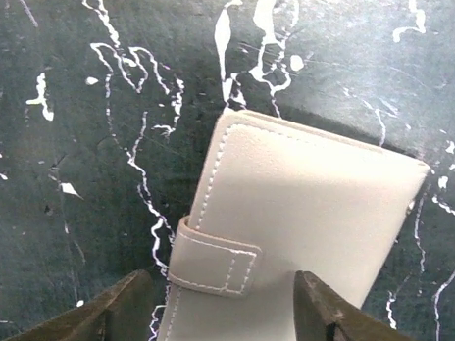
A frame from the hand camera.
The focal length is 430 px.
Operator: Report fingertip-to-wallet near <306, 192> range. Answer in a sentence.
Robot: The separation between the fingertips and the wallet near <306, 192> measures 44 mm.
